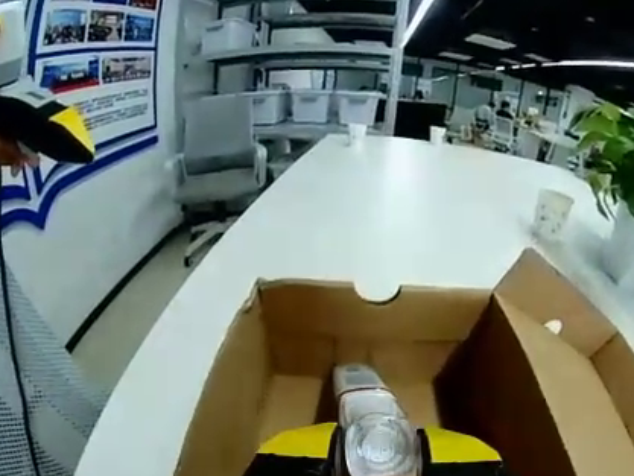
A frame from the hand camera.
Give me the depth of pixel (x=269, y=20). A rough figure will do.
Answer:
~2.9 meters
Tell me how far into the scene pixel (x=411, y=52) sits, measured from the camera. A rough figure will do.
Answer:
~5.5 meters
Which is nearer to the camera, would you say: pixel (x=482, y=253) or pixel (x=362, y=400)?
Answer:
pixel (x=362, y=400)
